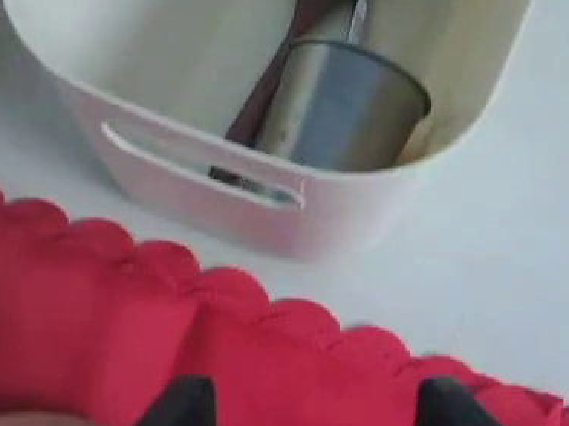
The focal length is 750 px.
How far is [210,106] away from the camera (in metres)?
0.403

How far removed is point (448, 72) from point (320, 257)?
0.410 ft

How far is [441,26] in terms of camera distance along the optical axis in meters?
0.426

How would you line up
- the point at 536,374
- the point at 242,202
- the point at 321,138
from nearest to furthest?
the point at 242,202 → the point at 321,138 → the point at 536,374

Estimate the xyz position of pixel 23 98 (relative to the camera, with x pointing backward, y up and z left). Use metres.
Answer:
(-0.406, 0.060, 0.137)

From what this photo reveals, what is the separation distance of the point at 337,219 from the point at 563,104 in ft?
0.631

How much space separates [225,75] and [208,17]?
0.037 metres

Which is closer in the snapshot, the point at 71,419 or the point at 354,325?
the point at 71,419

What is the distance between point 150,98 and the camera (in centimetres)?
40.1

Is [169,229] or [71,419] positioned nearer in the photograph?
[71,419]

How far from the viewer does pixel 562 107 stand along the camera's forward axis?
0.417 meters

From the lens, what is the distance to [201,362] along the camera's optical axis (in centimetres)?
35.3

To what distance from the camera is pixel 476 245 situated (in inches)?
15.16

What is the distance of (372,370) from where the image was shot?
355 millimetres

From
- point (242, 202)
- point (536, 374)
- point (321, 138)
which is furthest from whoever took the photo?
point (536, 374)

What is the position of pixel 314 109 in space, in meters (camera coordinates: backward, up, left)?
(-0.334, 0.046, -0.013)

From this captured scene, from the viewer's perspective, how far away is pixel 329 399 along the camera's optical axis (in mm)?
348

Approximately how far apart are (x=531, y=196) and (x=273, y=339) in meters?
0.158

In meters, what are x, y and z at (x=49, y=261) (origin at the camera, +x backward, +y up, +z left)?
(-0.369, -0.024, 0.113)

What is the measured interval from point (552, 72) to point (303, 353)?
0.216 meters

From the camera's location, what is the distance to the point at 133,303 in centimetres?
36.3

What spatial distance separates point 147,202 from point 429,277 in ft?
0.477

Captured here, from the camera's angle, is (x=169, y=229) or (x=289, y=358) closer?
(x=289, y=358)
